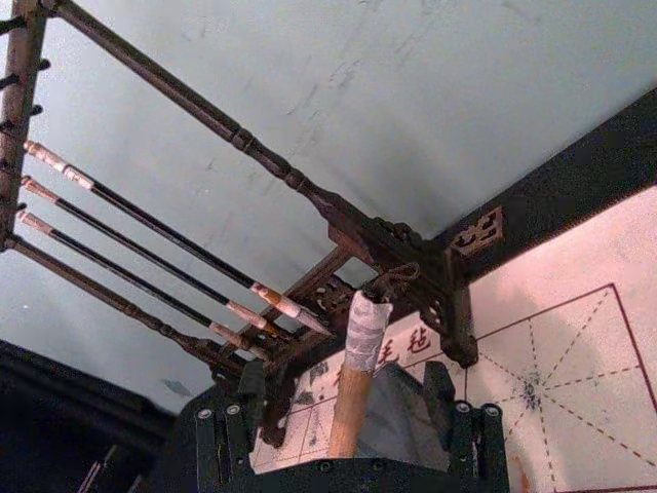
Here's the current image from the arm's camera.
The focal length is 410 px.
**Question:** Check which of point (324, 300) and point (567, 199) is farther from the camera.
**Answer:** point (324, 300)

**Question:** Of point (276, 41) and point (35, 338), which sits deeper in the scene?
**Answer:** point (35, 338)

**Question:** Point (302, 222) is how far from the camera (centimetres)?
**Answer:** 43.9

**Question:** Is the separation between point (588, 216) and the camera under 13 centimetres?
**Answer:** No.

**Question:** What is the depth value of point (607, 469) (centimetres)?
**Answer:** 17.0

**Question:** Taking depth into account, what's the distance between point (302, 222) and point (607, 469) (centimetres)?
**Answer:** 32.8

